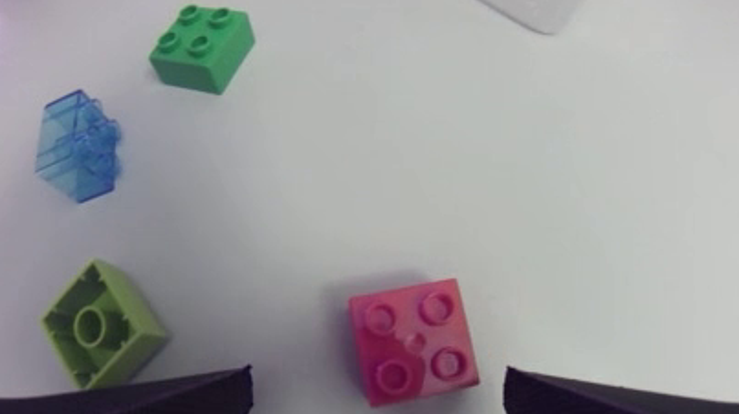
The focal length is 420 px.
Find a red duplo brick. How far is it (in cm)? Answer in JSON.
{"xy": [413, 347], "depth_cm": 11.4}
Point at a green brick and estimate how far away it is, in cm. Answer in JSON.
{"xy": [206, 43], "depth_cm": 13.3}
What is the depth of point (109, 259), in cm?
13.3
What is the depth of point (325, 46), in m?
0.157
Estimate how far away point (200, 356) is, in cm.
12.8
